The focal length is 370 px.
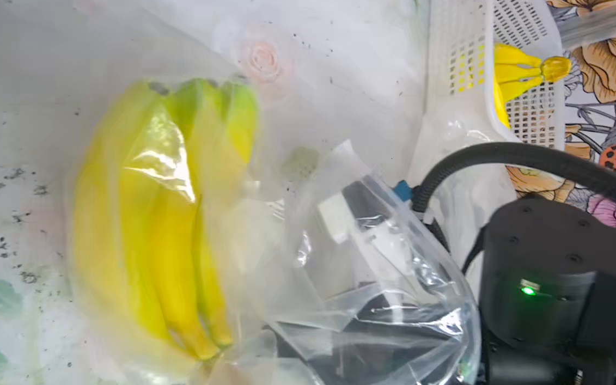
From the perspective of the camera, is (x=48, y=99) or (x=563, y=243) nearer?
(x=563, y=243)

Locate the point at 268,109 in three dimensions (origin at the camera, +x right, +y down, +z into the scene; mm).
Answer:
(-35, -69, 329)

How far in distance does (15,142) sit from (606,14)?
3.033ft

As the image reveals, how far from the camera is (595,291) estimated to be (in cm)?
16.8

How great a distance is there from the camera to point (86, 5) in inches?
9.30

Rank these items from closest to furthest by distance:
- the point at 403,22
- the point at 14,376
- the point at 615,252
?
the point at 615,252 < the point at 14,376 < the point at 403,22

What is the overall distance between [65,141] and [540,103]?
751 mm

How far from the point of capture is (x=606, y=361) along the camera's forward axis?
0.580 feet

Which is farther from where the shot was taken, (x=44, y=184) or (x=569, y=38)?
(x=569, y=38)

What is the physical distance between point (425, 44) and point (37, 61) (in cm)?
46.9

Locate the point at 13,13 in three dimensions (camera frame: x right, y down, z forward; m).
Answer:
(-0.162, -0.093, 0.212)

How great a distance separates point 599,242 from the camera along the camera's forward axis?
0.576 ft

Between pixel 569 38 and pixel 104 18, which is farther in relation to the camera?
pixel 569 38

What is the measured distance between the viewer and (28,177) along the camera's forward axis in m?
0.21

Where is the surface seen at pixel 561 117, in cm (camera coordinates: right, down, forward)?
(46.5, -12.8, 65.5)

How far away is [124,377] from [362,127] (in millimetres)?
313

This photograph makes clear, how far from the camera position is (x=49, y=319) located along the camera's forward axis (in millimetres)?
214

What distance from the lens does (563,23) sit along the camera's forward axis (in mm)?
738

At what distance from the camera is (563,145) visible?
64.7 cm

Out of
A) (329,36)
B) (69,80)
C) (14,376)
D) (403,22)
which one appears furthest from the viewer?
(403,22)

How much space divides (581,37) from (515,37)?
7.39 inches

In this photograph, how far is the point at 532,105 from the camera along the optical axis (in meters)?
0.69

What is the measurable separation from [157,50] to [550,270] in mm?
273
